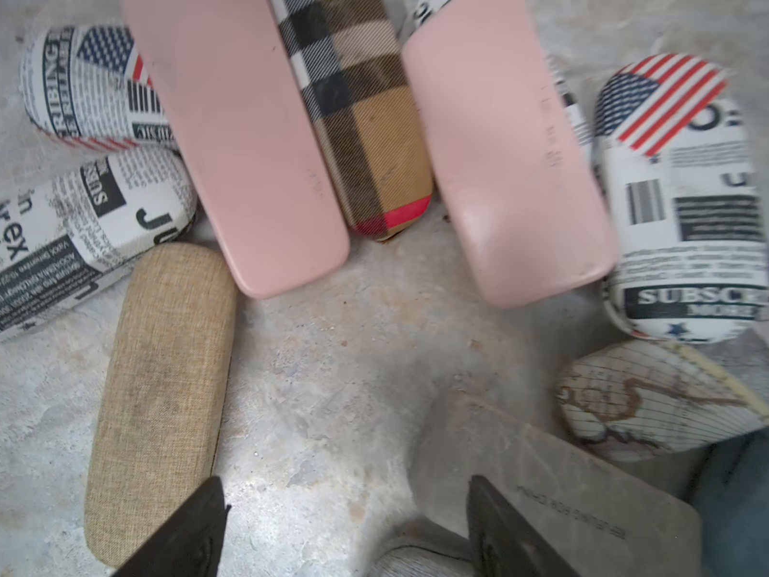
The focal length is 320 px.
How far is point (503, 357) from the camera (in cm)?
21.6
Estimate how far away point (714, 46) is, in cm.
26.2
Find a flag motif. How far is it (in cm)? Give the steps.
Pixel: (655, 94)
Edge pixels: (626, 66), (684, 127)
Apparent size = √((684 - 626)² + (127 - 66)²) = 84 px
Physical size ≈ 5.0 cm
Distance from the camera = focal length · physical size / apparent size = 320 · 5.0 / 84 = 19.0 cm
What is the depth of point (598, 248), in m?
0.17
